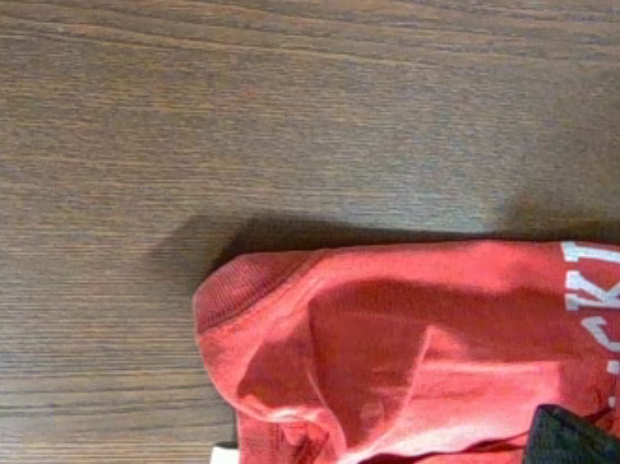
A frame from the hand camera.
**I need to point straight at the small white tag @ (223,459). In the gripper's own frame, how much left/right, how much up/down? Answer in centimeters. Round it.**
1 cm left; 15 cm down.

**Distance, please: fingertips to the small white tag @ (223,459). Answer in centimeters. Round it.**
~21 cm.

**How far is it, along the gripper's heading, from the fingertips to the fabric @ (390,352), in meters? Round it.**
~0.12 m.

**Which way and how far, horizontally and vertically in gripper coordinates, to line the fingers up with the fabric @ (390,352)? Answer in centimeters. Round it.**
6 cm right; 8 cm down.

